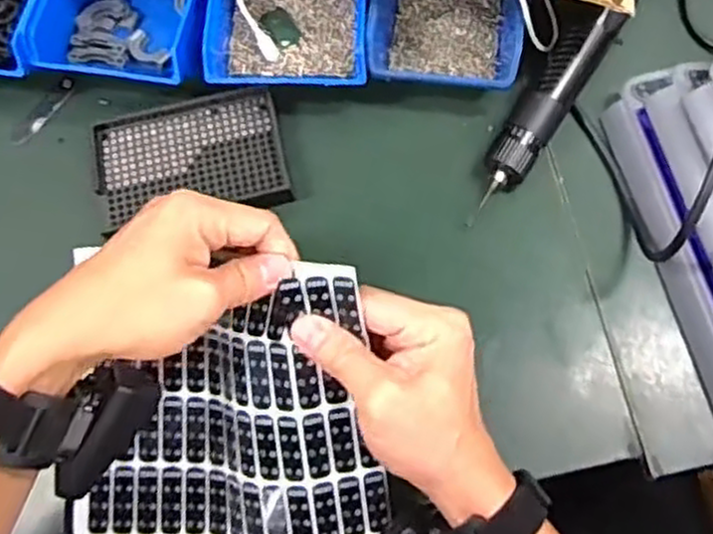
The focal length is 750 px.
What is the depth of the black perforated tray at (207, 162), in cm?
55.0
